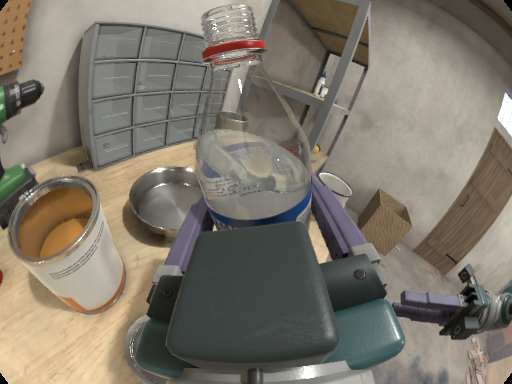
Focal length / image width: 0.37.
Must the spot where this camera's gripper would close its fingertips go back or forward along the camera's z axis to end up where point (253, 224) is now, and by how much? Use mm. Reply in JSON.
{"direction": "back", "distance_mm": 72}

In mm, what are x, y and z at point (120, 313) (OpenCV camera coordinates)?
(-154, 138, 143)

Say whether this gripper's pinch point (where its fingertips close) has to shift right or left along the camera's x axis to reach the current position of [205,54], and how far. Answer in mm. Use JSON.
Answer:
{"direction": "left", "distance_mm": 27}

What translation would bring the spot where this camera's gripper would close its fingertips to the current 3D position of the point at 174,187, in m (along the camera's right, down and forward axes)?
(-0.153, 0.000, 0.156)

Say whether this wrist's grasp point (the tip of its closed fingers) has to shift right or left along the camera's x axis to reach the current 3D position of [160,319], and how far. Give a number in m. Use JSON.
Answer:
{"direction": "left", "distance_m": 0.035}

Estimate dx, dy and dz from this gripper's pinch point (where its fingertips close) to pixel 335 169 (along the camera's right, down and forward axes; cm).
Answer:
(98.9, -27.2, 203.5)

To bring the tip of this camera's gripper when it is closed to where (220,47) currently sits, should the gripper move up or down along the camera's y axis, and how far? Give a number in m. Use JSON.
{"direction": "up", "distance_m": 0.055}

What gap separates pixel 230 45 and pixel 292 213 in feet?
0.29

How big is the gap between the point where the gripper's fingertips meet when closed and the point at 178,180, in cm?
22.4

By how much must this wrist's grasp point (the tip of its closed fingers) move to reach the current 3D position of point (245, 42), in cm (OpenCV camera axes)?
(-0.8, -5.7, -10.4)

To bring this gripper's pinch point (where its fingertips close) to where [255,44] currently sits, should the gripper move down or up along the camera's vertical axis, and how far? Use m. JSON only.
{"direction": "up", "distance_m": 0.059}

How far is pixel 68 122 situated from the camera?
281 millimetres

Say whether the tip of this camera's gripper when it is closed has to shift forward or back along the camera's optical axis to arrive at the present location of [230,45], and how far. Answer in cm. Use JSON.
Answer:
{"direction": "back", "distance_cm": 10.5}

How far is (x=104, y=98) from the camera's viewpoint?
0.783 feet

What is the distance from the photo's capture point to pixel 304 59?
1114 millimetres

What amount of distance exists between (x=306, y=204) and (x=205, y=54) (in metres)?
0.10

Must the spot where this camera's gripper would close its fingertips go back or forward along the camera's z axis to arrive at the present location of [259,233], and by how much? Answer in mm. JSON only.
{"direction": "back", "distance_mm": 121}

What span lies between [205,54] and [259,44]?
0.03m

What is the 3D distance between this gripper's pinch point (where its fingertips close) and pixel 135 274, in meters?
0.19

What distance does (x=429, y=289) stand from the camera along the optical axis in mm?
1391
